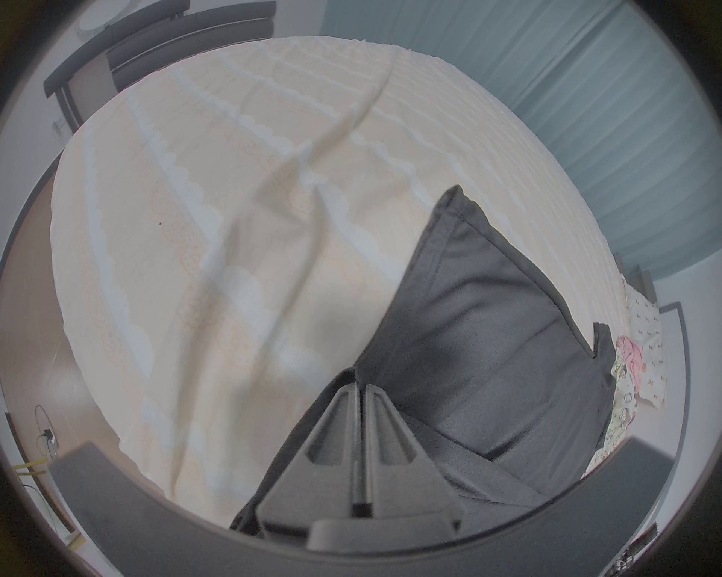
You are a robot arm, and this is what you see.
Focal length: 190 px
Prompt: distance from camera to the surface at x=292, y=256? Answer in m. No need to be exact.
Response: 0.10 meters

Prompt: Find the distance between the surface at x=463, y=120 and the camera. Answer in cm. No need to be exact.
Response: 25 centimeters

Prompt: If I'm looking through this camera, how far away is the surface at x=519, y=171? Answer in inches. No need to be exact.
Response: 10 inches

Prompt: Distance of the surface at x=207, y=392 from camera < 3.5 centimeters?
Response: no

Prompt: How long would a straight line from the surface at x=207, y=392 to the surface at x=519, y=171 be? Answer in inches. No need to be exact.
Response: 19 inches

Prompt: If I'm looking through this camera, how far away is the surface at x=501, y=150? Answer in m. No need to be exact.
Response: 0.26 meters

